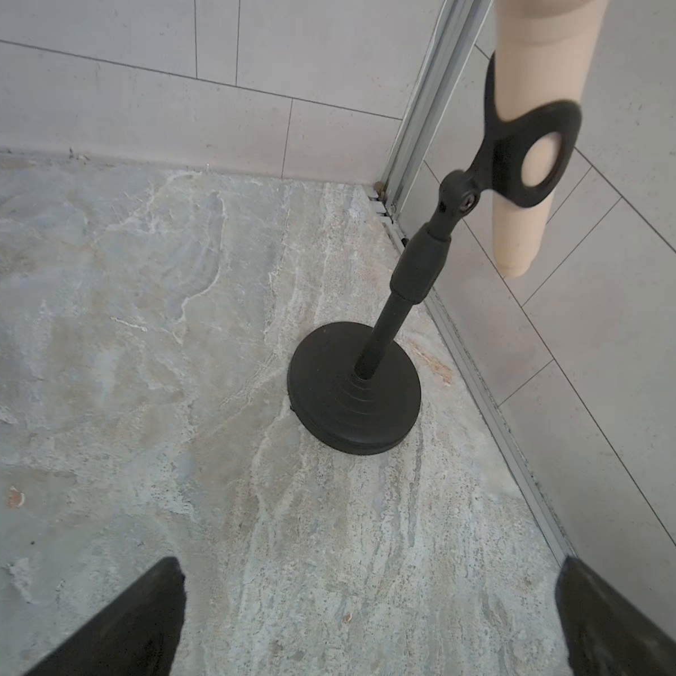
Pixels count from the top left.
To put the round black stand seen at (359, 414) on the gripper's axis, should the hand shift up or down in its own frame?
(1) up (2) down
2
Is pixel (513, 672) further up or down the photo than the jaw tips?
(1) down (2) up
1
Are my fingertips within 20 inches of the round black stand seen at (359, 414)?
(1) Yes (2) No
1
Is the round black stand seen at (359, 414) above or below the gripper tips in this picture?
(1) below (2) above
2
